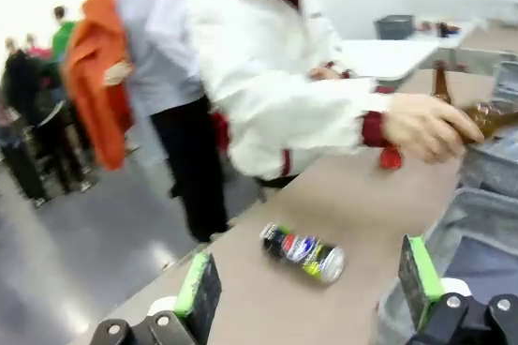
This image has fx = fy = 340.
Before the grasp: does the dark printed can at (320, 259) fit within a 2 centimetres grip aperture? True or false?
False.
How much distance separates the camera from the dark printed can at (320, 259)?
I'd estimate 45.1 centimetres.
